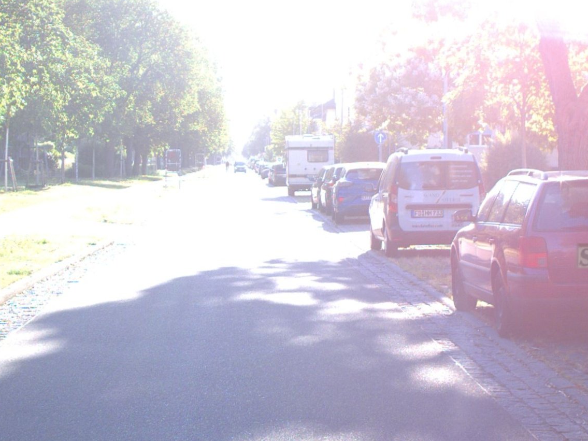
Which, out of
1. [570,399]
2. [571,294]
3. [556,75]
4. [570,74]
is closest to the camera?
[570,399]

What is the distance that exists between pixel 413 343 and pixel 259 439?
18.9 ft

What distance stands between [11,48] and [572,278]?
3392cm

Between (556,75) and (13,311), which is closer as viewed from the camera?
(13,311)

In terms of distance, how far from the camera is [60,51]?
5452 cm

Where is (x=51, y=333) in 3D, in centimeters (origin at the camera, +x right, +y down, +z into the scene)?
(-223, 103, 1628)

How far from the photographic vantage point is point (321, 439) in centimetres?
1012

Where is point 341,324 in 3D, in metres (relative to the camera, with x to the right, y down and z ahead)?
(0.46, 1.00, 17.25)

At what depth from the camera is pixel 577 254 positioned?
49.6 ft

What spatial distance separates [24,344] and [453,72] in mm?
48398

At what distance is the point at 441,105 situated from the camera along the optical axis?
61.9 m

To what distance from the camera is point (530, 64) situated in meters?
53.8

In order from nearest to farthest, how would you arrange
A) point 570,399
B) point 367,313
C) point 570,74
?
point 570,399, point 367,313, point 570,74

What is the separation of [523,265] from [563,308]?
511mm

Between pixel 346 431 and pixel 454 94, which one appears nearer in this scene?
pixel 346 431

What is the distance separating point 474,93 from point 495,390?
4185 centimetres

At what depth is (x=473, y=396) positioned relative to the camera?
12.3m

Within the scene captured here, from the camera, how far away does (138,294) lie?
68.4ft

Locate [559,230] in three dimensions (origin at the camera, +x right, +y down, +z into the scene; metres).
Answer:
(2.29, 0.09, 15.35)

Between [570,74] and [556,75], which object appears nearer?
[570,74]

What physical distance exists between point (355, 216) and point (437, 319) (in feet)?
88.0

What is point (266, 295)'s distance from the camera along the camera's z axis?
20.6 meters

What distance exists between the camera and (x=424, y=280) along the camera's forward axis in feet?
78.6
